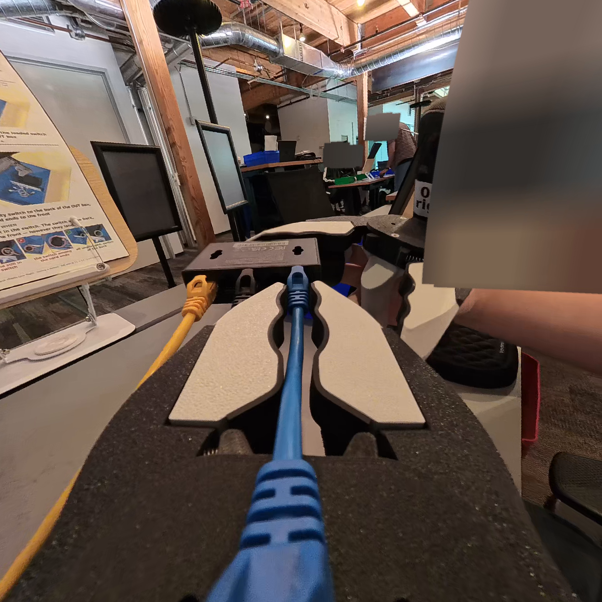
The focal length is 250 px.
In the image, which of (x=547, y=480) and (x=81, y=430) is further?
(x=547, y=480)

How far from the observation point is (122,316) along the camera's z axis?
22.54 inches

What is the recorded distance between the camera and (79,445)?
0.276m

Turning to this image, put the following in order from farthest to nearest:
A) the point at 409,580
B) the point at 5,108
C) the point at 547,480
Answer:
the point at 547,480, the point at 5,108, the point at 409,580

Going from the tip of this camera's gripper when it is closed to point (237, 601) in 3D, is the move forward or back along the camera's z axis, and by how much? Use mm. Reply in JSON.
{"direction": "back", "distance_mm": 108}

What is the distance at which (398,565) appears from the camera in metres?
0.040

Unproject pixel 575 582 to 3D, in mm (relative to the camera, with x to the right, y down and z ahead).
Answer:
(252, 259, 233)

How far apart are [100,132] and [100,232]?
13.389 ft

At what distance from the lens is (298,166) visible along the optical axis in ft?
9.257

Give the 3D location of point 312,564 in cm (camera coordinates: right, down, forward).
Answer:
(0.2, 4.1, 3.9)

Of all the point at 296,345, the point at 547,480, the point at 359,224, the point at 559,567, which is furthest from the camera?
the point at 547,480

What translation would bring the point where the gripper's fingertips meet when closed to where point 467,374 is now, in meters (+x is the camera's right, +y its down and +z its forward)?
(0.188, 0.090, 0.139)

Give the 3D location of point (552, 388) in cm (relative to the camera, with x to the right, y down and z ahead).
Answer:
(106.7, 37.0, 107.0)

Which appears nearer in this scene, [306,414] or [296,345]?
[296,345]

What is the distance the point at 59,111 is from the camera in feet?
9.481

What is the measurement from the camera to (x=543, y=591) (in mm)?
40

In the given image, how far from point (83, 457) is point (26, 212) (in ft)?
1.229

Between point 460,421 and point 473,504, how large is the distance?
18mm

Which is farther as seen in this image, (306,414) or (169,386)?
(306,414)

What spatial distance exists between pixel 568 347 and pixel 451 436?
309mm

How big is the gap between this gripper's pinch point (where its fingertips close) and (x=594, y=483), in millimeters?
410

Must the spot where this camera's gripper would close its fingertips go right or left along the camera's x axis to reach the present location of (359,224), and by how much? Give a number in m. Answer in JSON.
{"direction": "right", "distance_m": 0.050}

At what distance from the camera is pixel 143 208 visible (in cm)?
92.8

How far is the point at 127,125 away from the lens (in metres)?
3.358

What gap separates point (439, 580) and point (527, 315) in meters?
0.308

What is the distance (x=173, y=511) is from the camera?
0.146 feet
